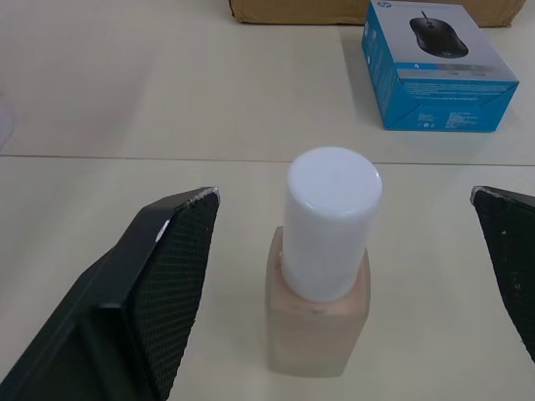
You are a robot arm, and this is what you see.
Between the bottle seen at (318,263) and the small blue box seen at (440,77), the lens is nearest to the bottle.
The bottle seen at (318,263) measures 3.6 cm across.
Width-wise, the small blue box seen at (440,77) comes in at 10.5 cm.
